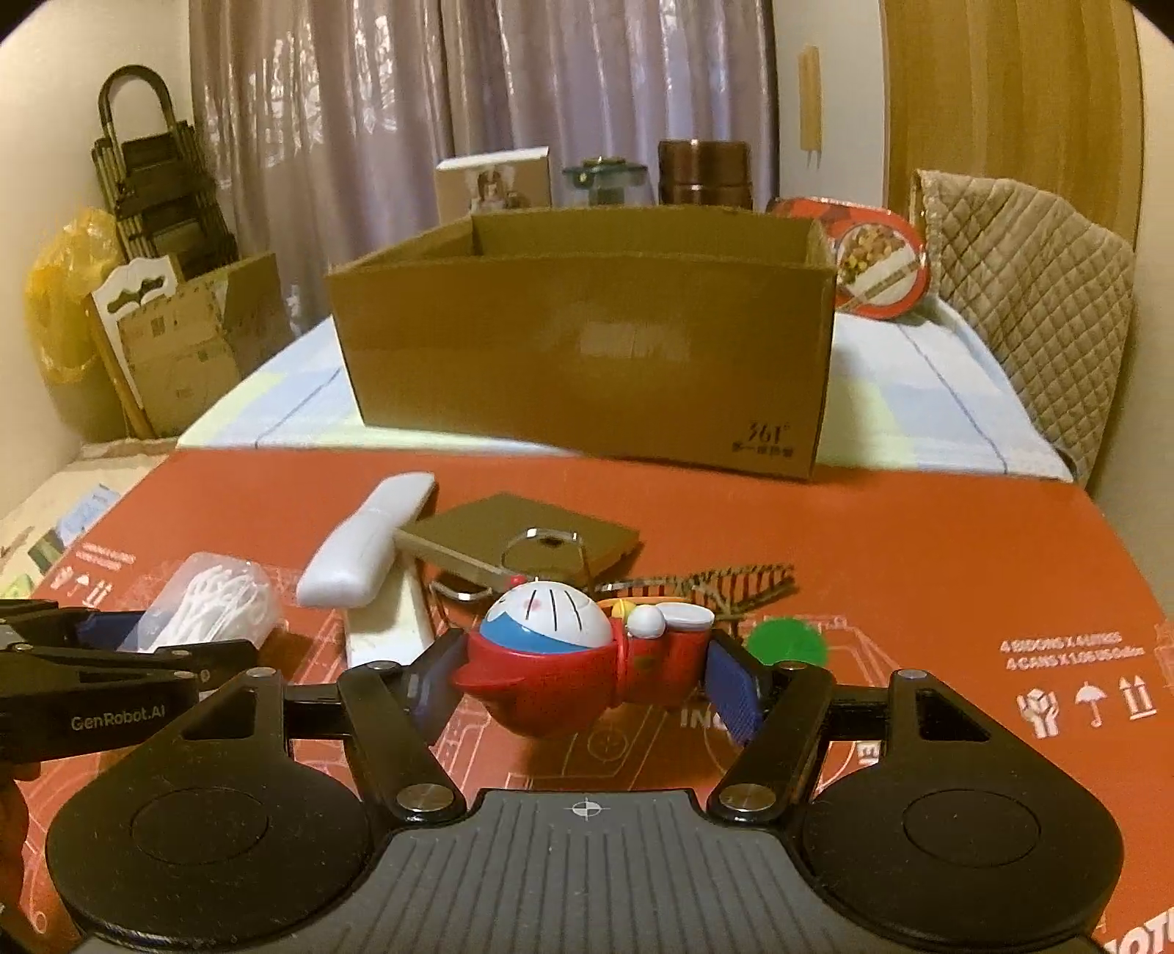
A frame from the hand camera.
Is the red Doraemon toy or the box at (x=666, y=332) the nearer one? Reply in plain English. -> From the camera's viewpoint, the closer of the red Doraemon toy and the box at (x=666, y=332) is the red Doraemon toy.
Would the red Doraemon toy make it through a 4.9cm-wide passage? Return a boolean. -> True
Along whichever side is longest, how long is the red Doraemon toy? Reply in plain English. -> The longest measurement of the red Doraemon toy is around 5.5cm.
